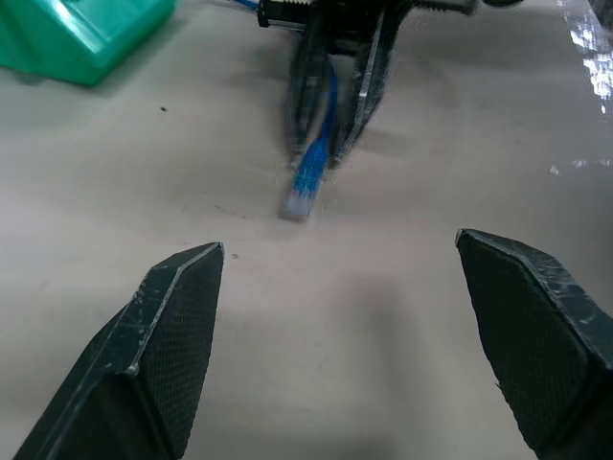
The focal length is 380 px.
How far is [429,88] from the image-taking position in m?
0.199

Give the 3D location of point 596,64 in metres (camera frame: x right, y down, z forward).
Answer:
(0.170, -0.098, 0.219)

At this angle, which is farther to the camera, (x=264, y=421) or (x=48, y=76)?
(x=48, y=76)

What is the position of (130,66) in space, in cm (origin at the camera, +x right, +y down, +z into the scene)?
(-10.2, -9.6, 21.7)

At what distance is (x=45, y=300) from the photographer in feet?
0.435

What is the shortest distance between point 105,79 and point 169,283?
0.191 m

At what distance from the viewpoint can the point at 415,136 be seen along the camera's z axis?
17.8cm

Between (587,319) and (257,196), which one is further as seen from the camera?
(257,196)

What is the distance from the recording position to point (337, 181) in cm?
16.3

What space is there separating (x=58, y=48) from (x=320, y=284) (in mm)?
173

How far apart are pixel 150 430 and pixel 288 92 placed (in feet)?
0.562

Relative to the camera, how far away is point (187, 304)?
0.247 ft

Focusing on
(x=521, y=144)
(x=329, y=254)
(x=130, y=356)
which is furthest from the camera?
(x=521, y=144)

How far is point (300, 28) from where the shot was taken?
7.68 inches

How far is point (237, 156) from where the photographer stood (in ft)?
0.565

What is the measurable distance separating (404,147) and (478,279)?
0.322 ft

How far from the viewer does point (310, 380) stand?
0.116 metres

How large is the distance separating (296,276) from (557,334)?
88mm

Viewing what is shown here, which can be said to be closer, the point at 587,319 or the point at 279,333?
the point at 587,319

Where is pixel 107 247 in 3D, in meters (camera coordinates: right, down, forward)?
(-0.077, 0.006, 0.145)

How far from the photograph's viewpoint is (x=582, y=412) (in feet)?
0.193

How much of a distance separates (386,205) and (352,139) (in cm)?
3.4

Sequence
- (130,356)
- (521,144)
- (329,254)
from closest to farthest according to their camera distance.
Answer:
(130,356) → (329,254) → (521,144)
